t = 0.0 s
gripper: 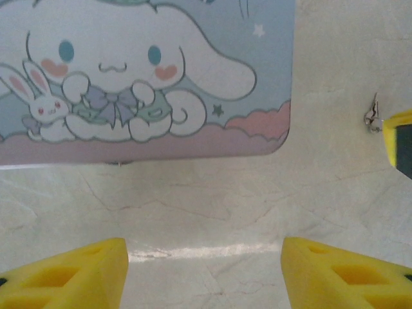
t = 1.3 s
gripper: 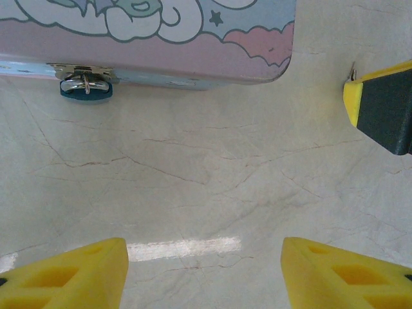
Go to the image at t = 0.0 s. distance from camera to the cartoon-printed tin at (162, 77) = 4 inches
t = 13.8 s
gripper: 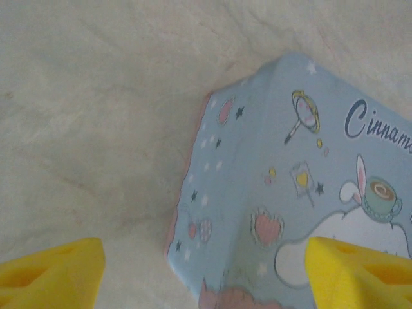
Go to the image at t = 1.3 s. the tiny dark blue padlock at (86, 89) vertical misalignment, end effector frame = up: 2 inches
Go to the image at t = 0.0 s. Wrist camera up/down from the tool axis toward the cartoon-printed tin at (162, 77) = up
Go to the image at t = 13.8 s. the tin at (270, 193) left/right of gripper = right
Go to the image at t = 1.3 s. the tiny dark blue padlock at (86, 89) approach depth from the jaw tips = 2 inches
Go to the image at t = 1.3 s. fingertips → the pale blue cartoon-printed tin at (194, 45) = 3 inches
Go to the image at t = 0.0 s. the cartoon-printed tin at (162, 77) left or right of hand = left
